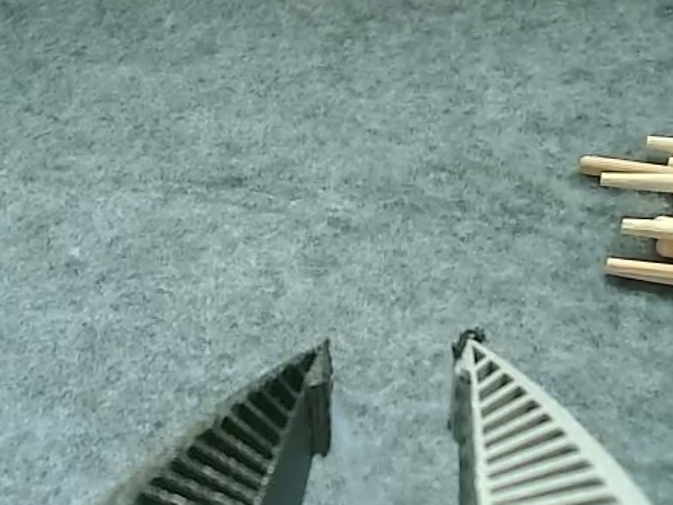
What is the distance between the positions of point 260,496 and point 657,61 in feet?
0.62

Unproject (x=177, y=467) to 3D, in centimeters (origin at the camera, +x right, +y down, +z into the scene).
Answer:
(-2.2, 2.9, 9.4)

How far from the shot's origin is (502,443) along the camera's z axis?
0.09 m

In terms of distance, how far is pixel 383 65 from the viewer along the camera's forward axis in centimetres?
23.9

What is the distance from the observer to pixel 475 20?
0.24 m

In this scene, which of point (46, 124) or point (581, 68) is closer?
point (581, 68)

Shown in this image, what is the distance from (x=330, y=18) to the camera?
0.26 metres

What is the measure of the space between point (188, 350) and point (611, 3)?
0.18m

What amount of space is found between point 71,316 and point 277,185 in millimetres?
76

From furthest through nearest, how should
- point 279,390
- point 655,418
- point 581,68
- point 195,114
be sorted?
1. point 195,114
2. point 581,68
3. point 655,418
4. point 279,390

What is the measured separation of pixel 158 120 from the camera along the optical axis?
0.819 feet

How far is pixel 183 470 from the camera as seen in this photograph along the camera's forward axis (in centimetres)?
9.4

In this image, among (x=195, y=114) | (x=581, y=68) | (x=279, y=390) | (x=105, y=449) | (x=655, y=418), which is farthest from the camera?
(x=195, y=114)

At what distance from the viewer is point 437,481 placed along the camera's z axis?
0.17 meters

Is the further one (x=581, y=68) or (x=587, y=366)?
(x=581, y=68)

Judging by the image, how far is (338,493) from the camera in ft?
0.56

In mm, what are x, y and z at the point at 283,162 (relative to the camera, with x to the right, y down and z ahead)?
(-18, -30, 227)

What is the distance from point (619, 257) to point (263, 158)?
0.12 m

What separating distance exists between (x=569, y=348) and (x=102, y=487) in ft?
0.42

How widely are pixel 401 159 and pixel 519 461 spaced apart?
0.472 feet

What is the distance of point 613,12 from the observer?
9.01 inches

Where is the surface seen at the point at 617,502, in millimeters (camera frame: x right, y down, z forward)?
(32, 28, 76)

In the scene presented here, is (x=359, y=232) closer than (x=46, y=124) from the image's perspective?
Yes
